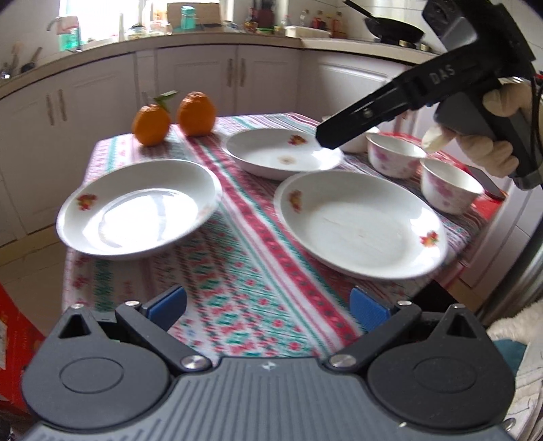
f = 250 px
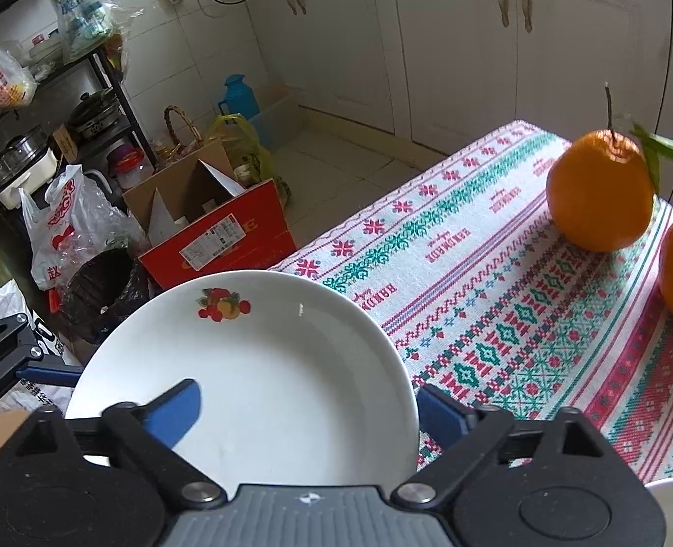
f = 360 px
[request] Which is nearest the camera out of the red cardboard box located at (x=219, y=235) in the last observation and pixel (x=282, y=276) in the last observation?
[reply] It looks like pixel (x=282, y=276) in the last observation is nearer.
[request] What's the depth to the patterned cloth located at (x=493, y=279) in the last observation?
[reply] I'd say 21.0 centimetres.
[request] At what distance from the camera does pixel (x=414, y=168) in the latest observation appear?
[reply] 126.8 centimetres from the camera.
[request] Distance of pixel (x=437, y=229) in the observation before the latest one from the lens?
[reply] Looks like 22.5 centimetres.
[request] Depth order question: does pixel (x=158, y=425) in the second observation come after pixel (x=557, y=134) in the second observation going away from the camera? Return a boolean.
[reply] False
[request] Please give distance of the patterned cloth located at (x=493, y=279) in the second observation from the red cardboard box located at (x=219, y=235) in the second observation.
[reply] Estimated: 59.8 centimetres.
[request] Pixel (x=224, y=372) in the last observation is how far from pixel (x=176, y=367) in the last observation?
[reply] The distance is about 2.8 centimetres.
